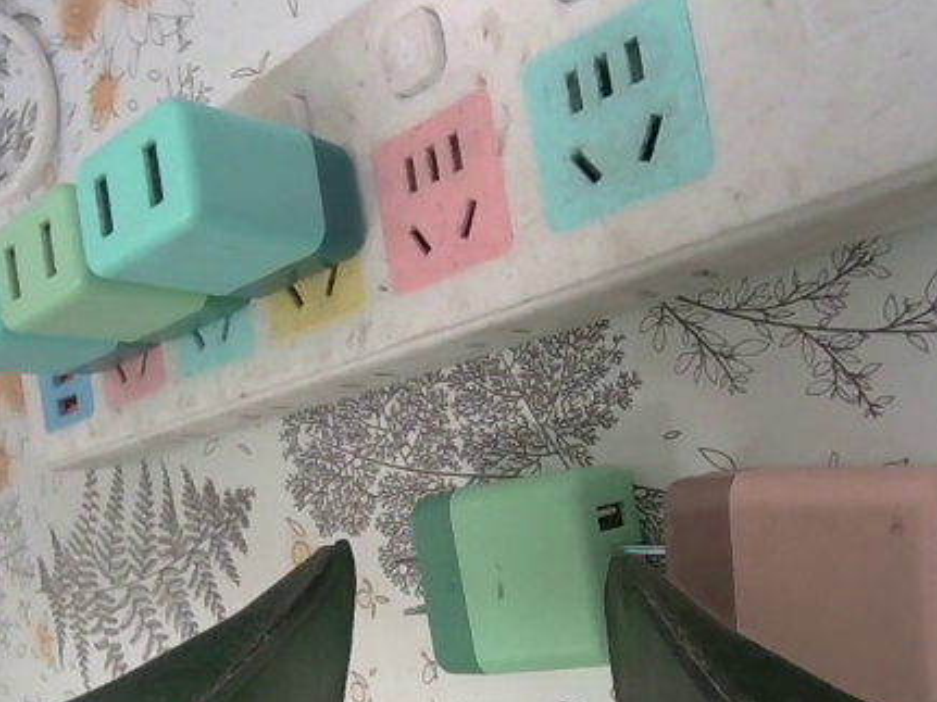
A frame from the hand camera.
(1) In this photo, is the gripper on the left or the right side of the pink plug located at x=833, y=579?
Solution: left
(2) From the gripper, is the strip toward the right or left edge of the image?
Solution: right
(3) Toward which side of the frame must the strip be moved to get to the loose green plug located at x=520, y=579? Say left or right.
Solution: left
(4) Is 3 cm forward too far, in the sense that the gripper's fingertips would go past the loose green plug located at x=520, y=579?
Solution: yes
